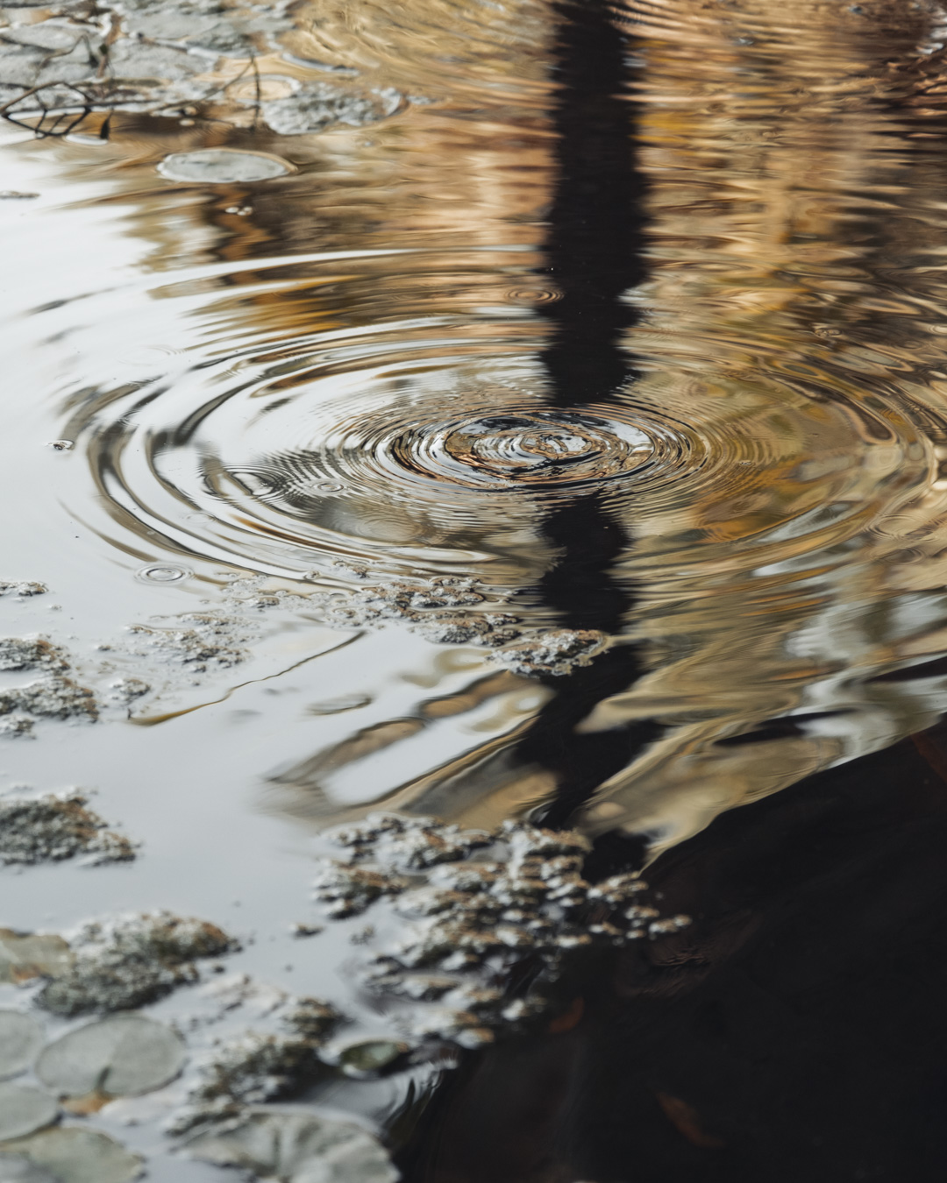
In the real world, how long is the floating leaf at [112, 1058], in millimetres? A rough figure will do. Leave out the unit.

90

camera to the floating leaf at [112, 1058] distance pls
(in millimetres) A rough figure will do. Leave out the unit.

1106

